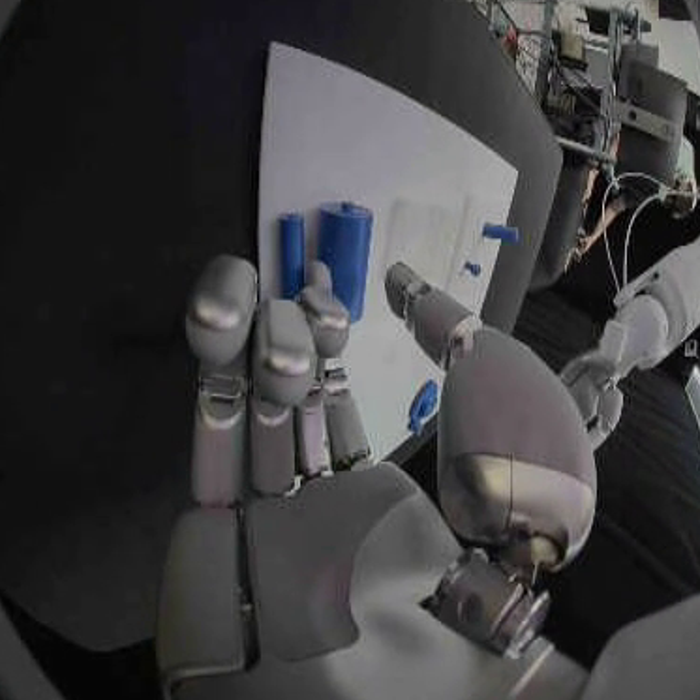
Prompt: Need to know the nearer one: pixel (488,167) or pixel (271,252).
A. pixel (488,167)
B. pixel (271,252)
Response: B

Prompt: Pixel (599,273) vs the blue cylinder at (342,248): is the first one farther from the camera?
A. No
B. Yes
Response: B

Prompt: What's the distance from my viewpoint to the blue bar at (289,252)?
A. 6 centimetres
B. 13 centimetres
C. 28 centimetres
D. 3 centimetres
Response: B

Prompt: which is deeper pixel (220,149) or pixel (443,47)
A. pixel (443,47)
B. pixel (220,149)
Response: A

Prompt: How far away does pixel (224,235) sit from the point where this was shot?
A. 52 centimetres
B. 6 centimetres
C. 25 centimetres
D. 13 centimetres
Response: D

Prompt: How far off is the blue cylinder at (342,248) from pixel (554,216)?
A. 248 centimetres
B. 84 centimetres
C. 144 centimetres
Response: C

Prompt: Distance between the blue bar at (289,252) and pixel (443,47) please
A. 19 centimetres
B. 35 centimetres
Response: A

